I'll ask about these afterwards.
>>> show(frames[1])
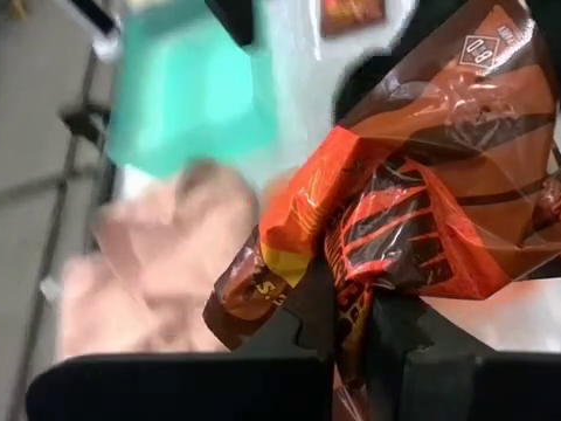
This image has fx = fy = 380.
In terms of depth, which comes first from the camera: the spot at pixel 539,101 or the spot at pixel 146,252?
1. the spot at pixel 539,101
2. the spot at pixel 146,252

1.

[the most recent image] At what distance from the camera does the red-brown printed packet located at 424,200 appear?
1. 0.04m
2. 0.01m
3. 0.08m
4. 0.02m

3.

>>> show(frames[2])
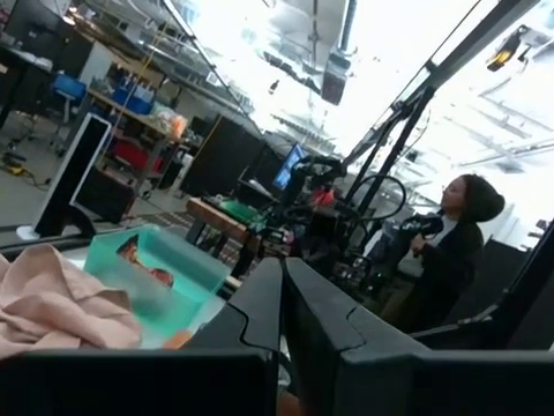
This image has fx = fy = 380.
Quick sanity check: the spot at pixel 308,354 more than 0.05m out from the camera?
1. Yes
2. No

1.

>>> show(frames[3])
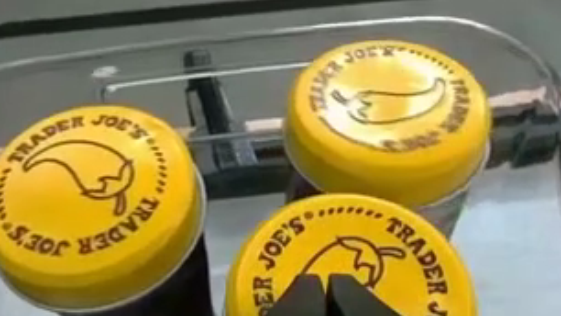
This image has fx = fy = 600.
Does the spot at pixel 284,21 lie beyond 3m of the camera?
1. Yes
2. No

2.

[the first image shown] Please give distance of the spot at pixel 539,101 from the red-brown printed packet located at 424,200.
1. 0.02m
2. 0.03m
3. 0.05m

2.

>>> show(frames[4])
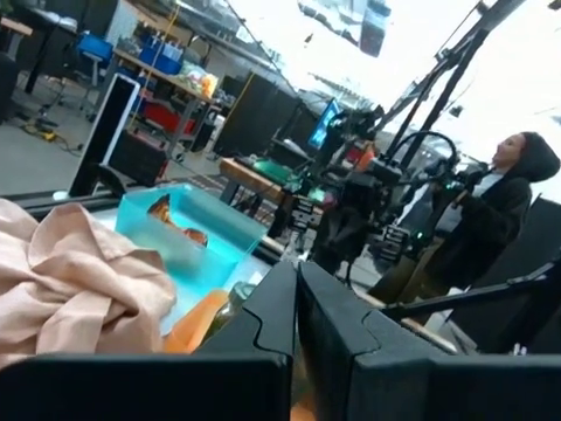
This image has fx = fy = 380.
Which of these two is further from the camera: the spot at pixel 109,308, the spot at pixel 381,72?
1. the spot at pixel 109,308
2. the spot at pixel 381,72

2.

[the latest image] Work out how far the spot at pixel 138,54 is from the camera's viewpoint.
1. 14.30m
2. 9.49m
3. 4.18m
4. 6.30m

3.

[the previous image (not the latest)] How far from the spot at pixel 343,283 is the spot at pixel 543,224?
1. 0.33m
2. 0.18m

2.

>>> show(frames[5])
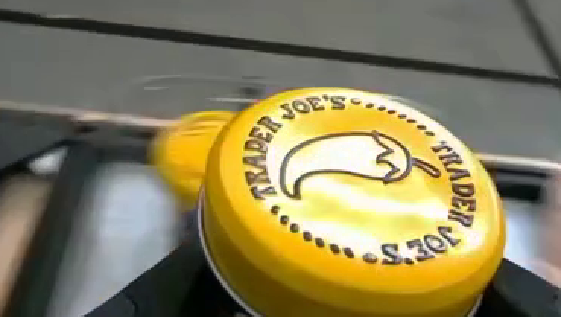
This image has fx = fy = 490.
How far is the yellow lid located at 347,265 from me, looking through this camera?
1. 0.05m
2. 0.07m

2.

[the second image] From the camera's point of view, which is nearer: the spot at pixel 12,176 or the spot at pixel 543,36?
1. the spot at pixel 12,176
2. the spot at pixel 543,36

2.

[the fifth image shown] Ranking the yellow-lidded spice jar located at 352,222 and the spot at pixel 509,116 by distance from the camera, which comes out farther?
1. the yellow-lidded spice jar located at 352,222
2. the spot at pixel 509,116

2.

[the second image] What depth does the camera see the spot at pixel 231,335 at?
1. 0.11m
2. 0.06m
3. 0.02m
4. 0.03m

2.

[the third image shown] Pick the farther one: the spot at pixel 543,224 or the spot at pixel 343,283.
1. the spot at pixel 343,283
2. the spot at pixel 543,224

2.

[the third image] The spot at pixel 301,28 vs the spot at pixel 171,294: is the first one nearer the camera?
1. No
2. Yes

1.

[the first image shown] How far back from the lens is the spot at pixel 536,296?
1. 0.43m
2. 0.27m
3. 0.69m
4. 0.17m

2.

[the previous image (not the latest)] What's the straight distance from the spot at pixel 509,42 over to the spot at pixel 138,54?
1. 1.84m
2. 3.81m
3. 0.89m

2.

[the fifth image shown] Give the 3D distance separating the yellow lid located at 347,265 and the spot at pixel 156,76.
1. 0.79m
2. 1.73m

2.

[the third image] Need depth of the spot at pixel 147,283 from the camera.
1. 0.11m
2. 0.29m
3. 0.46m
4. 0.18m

1.

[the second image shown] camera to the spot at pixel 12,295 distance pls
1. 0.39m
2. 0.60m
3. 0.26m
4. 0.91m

1.

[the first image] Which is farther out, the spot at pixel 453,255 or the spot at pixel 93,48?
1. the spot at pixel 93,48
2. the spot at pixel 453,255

1.

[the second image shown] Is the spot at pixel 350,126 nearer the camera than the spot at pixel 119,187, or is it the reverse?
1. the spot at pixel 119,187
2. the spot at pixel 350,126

1.

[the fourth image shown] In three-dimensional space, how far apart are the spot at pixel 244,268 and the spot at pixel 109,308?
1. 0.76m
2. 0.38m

2.

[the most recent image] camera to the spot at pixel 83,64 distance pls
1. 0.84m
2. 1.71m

2.

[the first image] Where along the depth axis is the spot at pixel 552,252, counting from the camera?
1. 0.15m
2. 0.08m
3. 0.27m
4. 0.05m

2.

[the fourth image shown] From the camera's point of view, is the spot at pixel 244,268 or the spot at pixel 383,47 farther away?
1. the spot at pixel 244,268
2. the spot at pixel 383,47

2.

